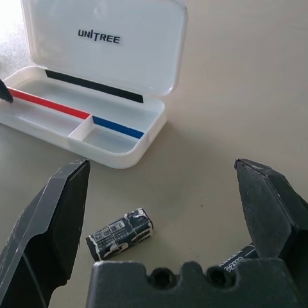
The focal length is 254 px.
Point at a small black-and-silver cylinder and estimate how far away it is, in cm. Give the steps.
Pixel: (121, 235)
Endpoints: (90, 251), (150, 218)
Apparent span = sqrt((150 - 90)^2 + (251 - 218)^2) = 68 px
Actual span ≈ 4.3 cm
Distance = focal length * actual span / apparent span = 254 * 4.3 / 68 = 16.1 cm
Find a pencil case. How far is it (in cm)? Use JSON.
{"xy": [102, 90], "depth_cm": 28.8}
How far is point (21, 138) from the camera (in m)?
0.250
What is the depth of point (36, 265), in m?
0.075
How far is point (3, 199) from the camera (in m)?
0.200
